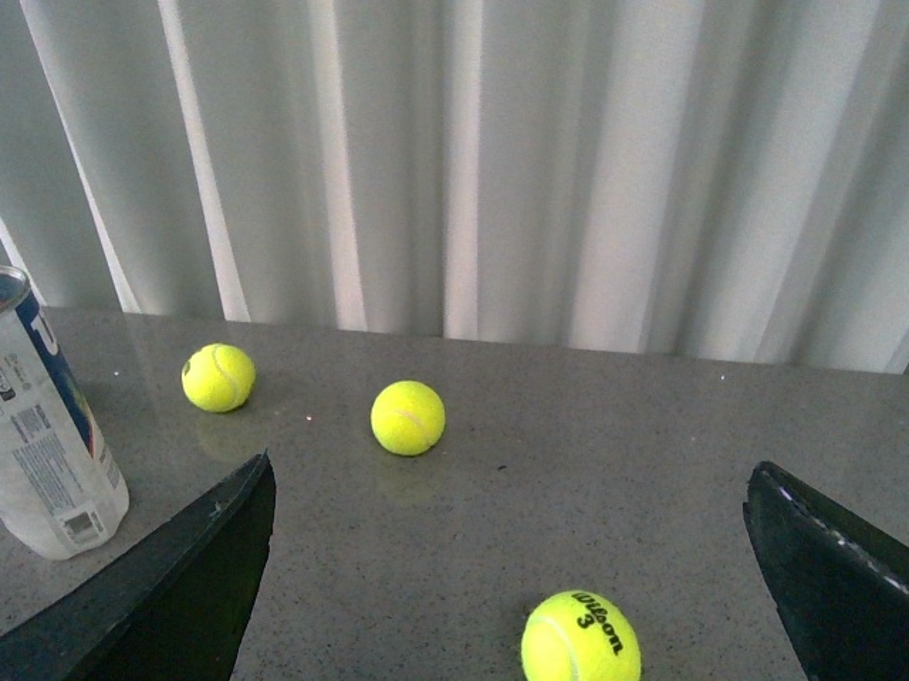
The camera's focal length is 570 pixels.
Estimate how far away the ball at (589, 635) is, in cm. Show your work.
Real size ≈ 6.4 cm
Edges: (521, 635), (635, 635)
Size in the image = 635 - 521 = 114 px
Distance = focal length × real size / size in the image = 570 × 6.4 / 114 = 32.0 cm
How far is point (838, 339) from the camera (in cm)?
68.9
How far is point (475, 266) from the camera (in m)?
0.665
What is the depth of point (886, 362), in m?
0.669
